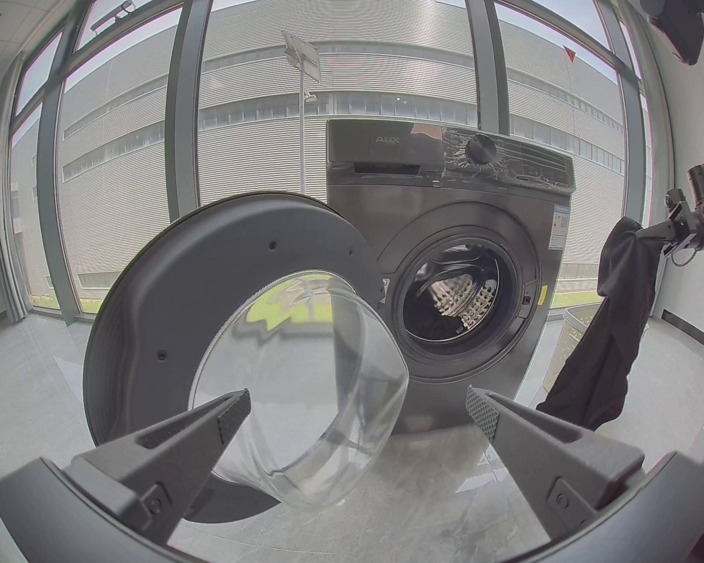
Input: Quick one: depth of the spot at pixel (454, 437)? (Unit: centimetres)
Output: roughly 62.3 centimetres
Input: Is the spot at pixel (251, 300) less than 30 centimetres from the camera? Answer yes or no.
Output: yes
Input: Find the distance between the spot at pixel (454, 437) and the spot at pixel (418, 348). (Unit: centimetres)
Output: roughly 39.3 centimetres
